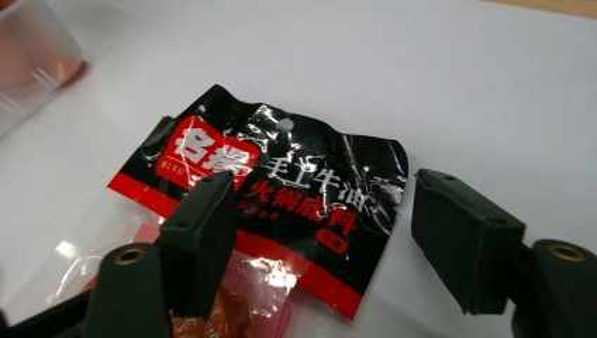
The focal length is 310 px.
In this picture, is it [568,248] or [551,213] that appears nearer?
[568,248]

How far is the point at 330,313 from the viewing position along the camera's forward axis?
0.102m

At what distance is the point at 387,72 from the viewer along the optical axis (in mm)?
156

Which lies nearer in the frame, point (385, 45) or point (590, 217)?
point (590, 217)

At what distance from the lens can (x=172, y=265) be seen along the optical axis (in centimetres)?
6.7

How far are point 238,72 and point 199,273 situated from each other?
14.0cm

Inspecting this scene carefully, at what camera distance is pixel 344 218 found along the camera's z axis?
0.107 meters

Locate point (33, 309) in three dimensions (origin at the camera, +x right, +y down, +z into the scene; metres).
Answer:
(-0.107, 0.057, 0.123)

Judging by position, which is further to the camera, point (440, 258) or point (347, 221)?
point (347, 221)

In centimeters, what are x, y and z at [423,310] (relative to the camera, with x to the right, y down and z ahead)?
(4.0, 4.5, 9.7)

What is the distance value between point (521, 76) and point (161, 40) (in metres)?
0.222

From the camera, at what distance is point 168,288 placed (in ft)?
0.210

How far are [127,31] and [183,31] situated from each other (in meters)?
0.054

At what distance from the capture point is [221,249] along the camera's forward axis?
0.261 feet

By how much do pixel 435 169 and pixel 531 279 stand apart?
0.215 feet

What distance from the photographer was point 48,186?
0.162 m

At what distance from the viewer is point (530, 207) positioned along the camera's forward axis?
107mm

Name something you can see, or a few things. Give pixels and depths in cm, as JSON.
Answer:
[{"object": "packet", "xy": [282, 183], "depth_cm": 11.9}]
